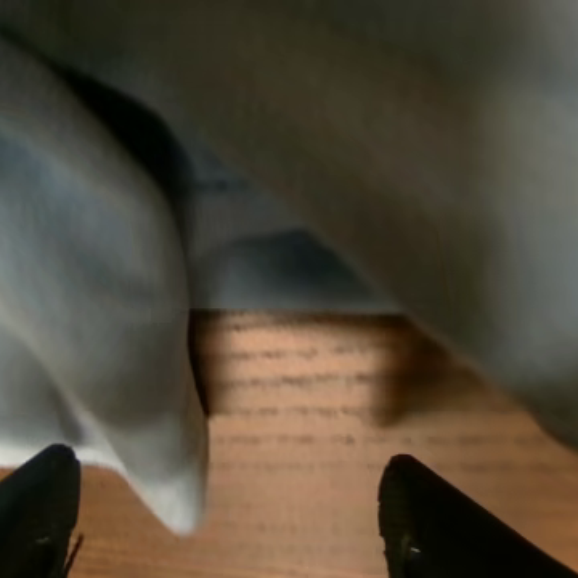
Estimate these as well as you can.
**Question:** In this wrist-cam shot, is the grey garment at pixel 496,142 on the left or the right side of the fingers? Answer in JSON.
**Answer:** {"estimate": "right"}

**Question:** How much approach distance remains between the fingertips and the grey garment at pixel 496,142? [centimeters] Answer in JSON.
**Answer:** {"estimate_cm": 1.1}

